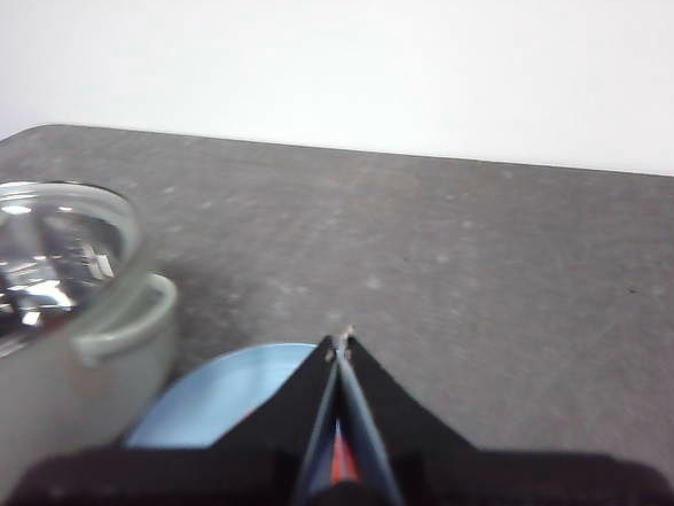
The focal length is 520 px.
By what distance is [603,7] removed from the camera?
61.8 centimetres

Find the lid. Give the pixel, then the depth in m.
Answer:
(38,250), 0.447 m

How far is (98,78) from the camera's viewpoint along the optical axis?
0.916 metres

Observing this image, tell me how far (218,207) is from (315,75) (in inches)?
10.42

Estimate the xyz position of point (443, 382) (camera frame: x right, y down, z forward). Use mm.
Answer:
(86, 105, 421)

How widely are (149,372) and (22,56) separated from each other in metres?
0.847

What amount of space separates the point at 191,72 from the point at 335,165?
297 millimetres

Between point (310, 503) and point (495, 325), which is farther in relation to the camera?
point (495, 325)

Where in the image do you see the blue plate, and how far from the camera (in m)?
(211, 406), 0.405 m

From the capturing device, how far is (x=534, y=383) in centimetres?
41.6

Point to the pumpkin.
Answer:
[343,462]

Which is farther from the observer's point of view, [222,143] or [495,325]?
[222,143]

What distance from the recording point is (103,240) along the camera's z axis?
428 mm

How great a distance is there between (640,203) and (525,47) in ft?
0.804

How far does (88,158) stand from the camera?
84.1 centimetres

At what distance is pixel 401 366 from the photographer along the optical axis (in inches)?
17.24

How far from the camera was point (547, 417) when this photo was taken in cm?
38.9

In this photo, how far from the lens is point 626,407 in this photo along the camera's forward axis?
1.285 ft

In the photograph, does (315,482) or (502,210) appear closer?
(315,482)

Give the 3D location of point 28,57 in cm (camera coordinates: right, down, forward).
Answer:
(-55.8, -35.3, 93.7)
